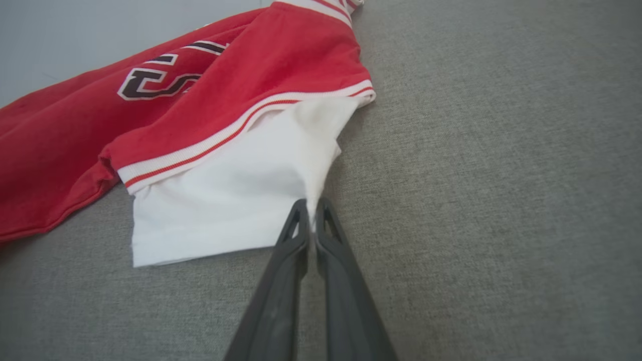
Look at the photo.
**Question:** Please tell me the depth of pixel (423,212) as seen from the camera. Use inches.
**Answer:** 4.3 inches

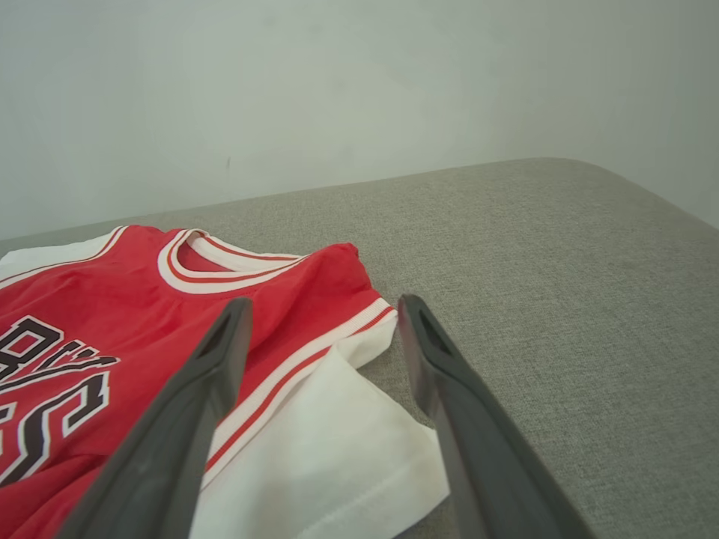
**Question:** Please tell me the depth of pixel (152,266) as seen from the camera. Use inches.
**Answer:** 10.1 inches

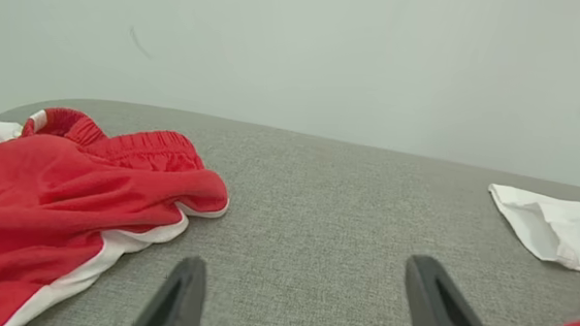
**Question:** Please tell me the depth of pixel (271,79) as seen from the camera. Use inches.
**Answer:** 24.8 inches

